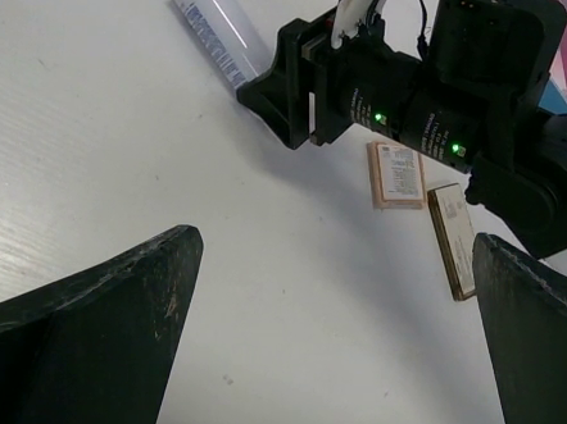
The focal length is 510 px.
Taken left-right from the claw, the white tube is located 106mm to the left.
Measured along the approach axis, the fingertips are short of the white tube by 281mm.
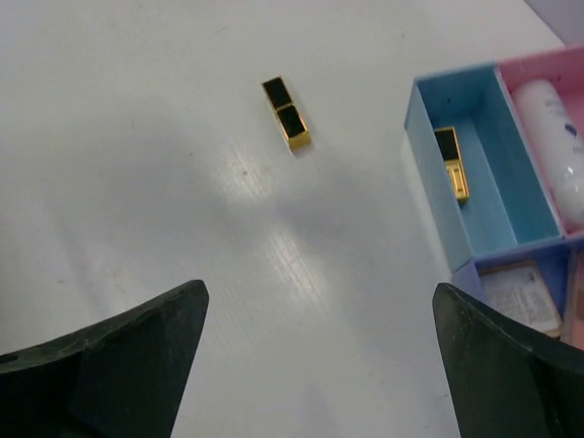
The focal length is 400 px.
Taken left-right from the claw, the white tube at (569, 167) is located 192mm to the right.
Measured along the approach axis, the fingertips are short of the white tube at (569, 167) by 166mm.
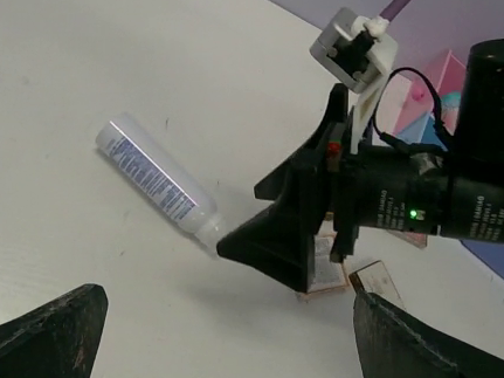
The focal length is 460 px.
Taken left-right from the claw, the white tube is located 68mm to the left.
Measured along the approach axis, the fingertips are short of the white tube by 235mm.
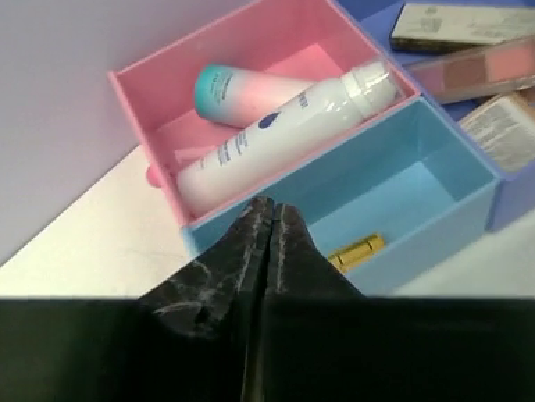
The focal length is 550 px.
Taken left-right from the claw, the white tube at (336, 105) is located 30mm to the right.
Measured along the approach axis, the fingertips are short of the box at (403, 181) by 148mm.
